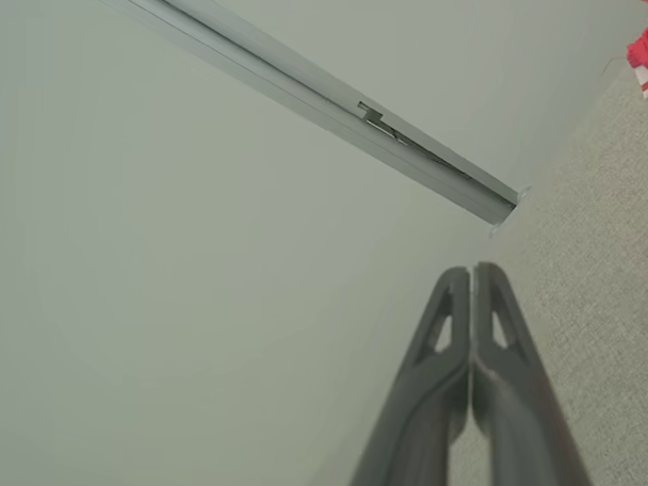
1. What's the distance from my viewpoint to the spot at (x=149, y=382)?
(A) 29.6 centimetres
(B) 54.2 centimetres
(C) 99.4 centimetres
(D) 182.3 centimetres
C
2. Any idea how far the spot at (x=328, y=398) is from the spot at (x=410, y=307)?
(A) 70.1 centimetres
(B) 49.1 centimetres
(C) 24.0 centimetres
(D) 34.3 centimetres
C
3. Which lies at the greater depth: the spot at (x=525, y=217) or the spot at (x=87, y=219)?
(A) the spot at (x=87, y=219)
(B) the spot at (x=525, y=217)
A
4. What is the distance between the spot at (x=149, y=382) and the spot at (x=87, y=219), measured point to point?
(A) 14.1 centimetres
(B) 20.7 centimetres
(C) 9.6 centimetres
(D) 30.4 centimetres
D
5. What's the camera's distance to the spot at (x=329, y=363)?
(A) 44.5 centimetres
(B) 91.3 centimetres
B
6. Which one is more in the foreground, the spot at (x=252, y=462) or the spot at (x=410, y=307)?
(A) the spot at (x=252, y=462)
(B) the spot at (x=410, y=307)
B
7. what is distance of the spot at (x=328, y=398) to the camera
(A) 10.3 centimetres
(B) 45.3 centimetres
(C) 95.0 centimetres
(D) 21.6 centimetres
C
